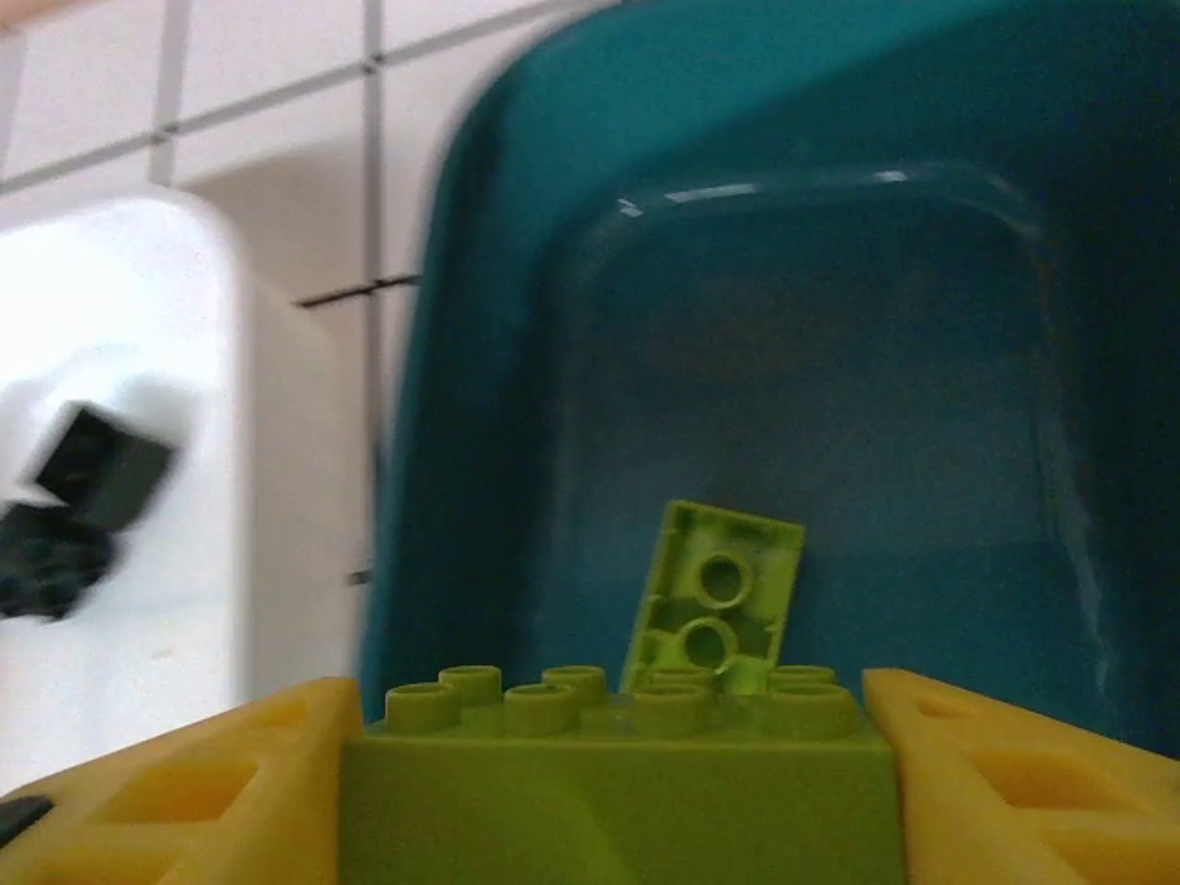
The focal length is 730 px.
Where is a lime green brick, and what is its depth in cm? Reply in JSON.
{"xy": [555, 782], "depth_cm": 7.6}
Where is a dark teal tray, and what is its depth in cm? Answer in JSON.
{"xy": [821, 266], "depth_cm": 20.4}
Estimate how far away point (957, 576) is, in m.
0.173
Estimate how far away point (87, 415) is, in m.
0.236
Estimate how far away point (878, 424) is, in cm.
18.8
